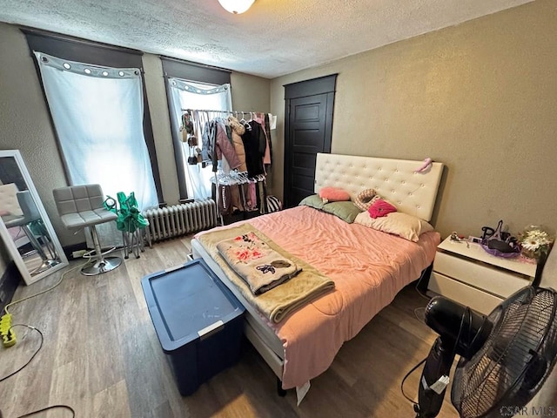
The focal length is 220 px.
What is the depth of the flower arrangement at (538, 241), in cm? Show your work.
Edge pixels: (543, 227), (527, 256)
Real size: about 24.1 cm
Size in the image = sqrt((543 - 527)^2 + (256 - 227)^2) = 33 px
Distance = focal length * real size / size in the image = 220 * 24.1 / 33 = 160.7 cm
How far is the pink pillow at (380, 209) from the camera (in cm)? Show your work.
Edge pixels: (369, 216), (394, 205)
Real size: about 28.6 cm
Size in the image = sqrt((394 - 369)^2 + (216 - 205)^2) = 27 px
Distance = focal length * real size / size in the image = 220 * 28.6 / 27 = 233.0 cm
